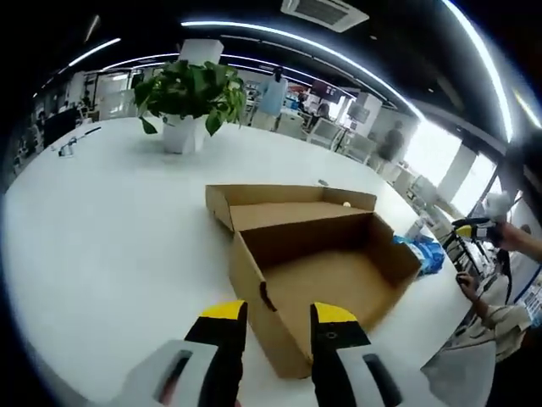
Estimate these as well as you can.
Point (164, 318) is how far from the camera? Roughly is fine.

15 cm.

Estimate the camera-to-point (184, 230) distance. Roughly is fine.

26 cm.

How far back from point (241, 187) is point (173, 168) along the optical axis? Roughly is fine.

6 cm.

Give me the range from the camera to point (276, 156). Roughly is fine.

64 cm.

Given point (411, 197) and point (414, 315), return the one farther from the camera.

Point (411, 197).

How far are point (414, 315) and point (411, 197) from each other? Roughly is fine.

404 cm.

